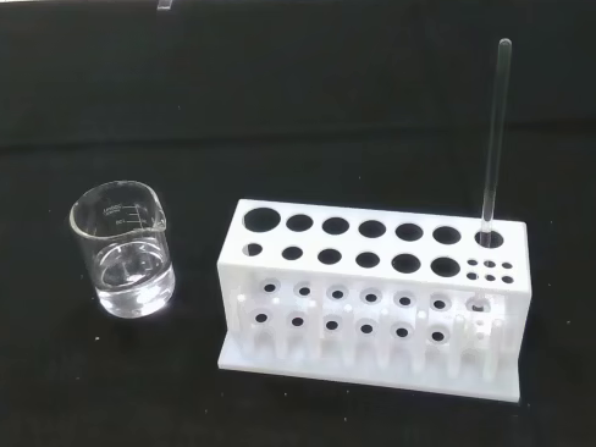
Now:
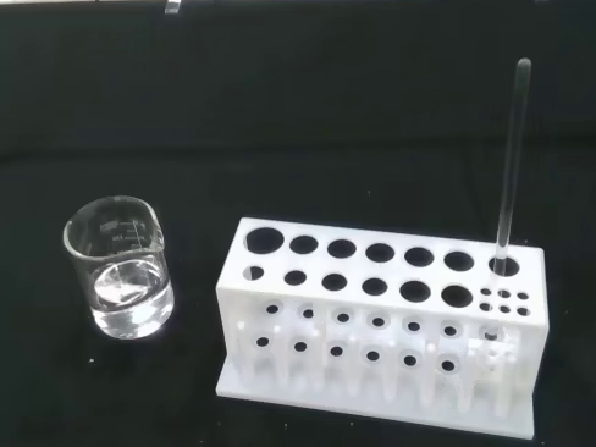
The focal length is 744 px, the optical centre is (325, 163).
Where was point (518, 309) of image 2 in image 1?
[503, 277]
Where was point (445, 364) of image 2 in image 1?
[435, 335]
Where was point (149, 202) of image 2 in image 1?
[151, 186]
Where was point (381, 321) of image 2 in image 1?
[374, 297]
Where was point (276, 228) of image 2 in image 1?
[273, 208]
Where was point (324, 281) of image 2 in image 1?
[319, 256]
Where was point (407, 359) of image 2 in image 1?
[399, 331]
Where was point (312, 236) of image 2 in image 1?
[307, 214]
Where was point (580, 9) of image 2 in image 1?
[560, 1]
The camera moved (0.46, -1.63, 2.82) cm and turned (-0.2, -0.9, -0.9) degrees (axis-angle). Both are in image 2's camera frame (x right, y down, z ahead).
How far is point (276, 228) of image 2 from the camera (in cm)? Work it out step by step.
Match in image 1: (273, 208)
Lens distortion: small
Corrected for the turn = (273, 208) rotated by (0.2, 0.9, 0.9) degrees = (284, 205)
Disparity in y = 205 - 228 = -23 px
Pixels from centre = 205 - 163 = 42 px
Depth = (focal length * move down - pixels from centre * move ahead) / disparity = (744 * (-1.63) - 42 * 2.82) / (-23) = (-1212.72 - 118.44) / (-23) = -1331.16 / (-23) = 57.9 cm
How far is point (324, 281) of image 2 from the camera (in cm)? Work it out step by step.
Match in image 1: (319, 256)
Lens distortion: small
Corrected for the turn = (319, 256) rotated by (0.2, 0.9, 0.9) degrees = (329, 253)
Disparity in y = 253 - 281 = -28 px
Pixels from centre = 253 - 163 = 90 px
Depth = (focal length * move down - pixels from centre * move ahead) / disparity = (744 * (-1.63) - 90 * 2.82) / (-28) = (-1212.72 - 253.8) / (-28) = -1466.52 / (-28) = 52.4 cm
